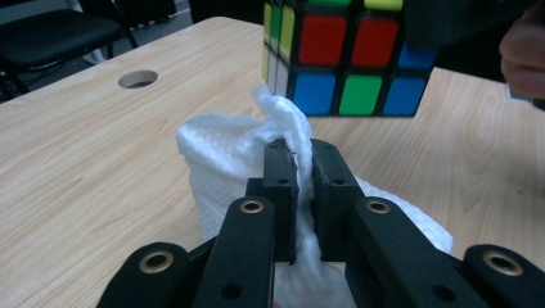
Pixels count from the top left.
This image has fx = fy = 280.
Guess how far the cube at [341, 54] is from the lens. Depth: 0.092m.
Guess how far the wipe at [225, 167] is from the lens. Depth: 0.122m.
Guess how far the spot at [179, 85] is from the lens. Depth: 0.351m.
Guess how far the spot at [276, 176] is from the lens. Depth: 0.080m.
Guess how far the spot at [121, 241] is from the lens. Depth: 0.196m.
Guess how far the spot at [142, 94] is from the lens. Depth: 0.336m.
